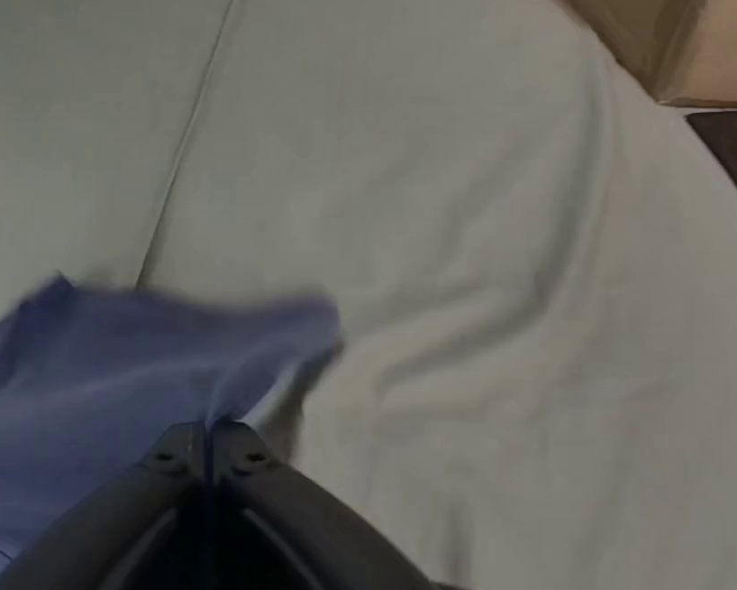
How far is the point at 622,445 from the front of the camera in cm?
25.0

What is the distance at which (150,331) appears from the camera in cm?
24.6

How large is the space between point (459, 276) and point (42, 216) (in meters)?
0.26

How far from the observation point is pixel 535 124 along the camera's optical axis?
35.3 centimetres

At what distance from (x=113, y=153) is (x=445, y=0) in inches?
13.15

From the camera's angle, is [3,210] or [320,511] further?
[3,210]

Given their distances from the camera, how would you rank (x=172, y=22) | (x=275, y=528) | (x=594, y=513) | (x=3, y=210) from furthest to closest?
(x=172, y=22) > (x=3, y=210) > (x=594, y=513) > (x=275, y=528)

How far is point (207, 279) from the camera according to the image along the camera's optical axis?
26.7 centimetres

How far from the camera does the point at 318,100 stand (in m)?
0.34

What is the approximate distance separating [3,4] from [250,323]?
49.4cm

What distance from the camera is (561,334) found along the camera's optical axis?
0.904 ft

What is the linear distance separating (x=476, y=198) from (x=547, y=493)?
172 mm

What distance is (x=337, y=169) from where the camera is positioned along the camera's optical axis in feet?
1.03

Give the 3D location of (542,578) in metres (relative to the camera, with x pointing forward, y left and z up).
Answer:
(0.217, -0.090, -0.131)

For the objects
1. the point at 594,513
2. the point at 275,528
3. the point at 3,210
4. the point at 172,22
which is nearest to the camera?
the point at 275,528

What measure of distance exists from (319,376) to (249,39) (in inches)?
11.24

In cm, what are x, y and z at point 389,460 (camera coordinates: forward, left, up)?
(23.5, -1.3, -7.6)

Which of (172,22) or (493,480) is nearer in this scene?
(493,480)

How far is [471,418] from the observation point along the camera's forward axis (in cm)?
25.0

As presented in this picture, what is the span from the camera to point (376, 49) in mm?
380

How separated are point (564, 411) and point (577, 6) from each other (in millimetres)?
418

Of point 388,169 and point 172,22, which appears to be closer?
point 388,169

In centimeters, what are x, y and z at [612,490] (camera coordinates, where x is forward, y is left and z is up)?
(23.9, -12.9, -9.9)
